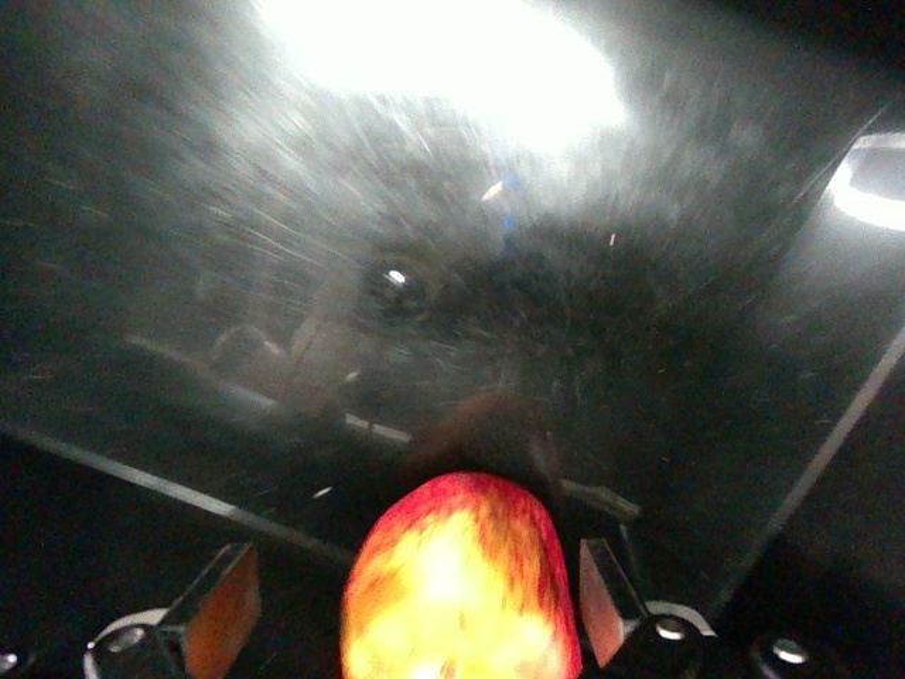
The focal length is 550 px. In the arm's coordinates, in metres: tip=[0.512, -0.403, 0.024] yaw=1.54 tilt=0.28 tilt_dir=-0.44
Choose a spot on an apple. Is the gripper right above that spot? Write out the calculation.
Apple: pixel (461, 580)
Spot straight below the gripper: (422, 552)
Error right in the picture ≈ 0.014 m
Error up in the picture ≈ 0.008 m, ignoring height (the point only appears below the landing spot because of the viewpoint)
Picture right, in the arm's axes = (cos(yaw), sin(yaw)) = (cos(1.54), sin(1.54)) = (0.031, 1.000)
Picture up, in the arm's axes = (-sin(yaw), cos(yaw)) = (-1.000, 0.031)
Move = error right · picture right + error up · picture up = 0.014 · (0.031, 1.000) + 0.008 · (-1.000, 0.031) = (-0.008, 0.014) m
Target = tip + move = (0.512, -0.403) + (-0.008, 0.014) = (0.504, -0.389) m
Distance to move = √((-0.008)² + 0.014²) = 0.016 m
Lined up (within 0.02 m)? 0.016 < 0.02, so yes
